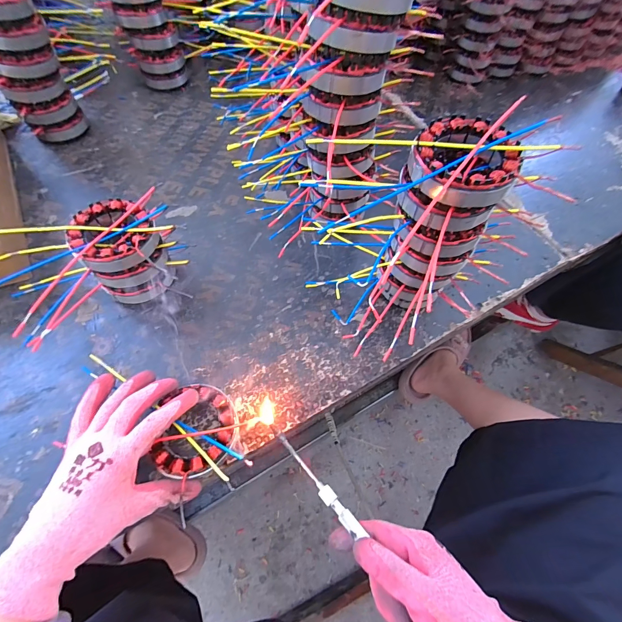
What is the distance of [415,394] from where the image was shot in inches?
30.17

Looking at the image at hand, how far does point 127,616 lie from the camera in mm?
318

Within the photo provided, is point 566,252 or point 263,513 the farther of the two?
point 263,513

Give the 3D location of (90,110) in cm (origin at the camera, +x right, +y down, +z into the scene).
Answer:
(-39.8, -36.3, 61.9)

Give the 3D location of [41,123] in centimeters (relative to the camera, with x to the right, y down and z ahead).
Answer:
(-42.3, -29.6, 54.1)

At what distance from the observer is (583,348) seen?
1.03m

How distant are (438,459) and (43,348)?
33.97 inches

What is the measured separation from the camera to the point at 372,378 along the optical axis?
0.41 meters

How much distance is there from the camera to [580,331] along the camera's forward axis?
1021 millimetres

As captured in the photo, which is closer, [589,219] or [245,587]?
[589,219]

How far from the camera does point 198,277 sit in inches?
18.17

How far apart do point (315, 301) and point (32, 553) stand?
1.109ft

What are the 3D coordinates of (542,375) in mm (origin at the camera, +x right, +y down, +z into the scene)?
(679, 188, 971)

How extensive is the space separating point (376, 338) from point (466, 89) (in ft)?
2.14

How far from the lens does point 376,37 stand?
0.30 meters

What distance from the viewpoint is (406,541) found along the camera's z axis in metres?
0.28

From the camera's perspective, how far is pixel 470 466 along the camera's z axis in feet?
1.79

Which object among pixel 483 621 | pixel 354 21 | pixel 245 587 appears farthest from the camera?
pixel 245 587

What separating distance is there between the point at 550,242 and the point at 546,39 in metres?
0.55

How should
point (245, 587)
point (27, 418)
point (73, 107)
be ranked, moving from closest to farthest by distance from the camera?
point (27, 418)
point (73, 107)
point (245, 587)

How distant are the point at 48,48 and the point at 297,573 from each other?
41.28 inches

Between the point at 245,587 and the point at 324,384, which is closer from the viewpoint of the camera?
the point at 324,384

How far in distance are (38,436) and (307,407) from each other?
27.4 centimetres
